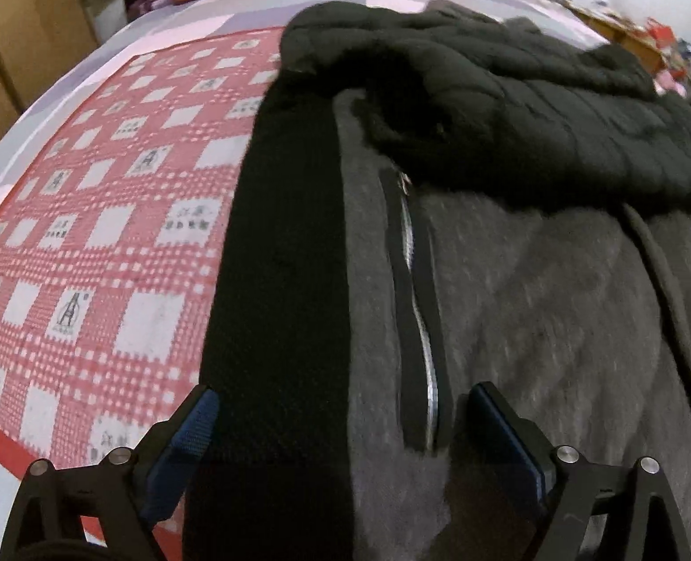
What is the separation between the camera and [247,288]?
122mm

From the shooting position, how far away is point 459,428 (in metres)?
0.092

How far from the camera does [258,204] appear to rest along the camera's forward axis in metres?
0.147

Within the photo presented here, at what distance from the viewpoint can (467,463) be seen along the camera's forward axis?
0.083 metres

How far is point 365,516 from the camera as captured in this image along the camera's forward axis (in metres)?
0.074

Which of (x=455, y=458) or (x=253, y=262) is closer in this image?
(x=455, y=458)

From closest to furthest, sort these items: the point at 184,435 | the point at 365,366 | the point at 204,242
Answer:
the point at 184,435, the point at 365,366, the point at 204,242

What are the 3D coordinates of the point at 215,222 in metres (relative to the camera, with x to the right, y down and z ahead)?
(-0.079, -0.036, 0.160)

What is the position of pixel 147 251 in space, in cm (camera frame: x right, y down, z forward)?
(-12.5, -1.9, 15.0)

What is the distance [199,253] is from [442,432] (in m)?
0.151

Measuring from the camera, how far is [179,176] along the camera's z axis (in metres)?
0.183

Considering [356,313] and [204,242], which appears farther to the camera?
[204,242]

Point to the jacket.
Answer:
(522, 303)

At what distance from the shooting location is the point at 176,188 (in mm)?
176

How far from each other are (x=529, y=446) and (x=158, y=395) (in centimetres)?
15.4

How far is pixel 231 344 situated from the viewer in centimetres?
11.0

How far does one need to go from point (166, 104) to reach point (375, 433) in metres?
0.378

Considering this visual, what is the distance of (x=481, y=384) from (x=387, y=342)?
0.040 m
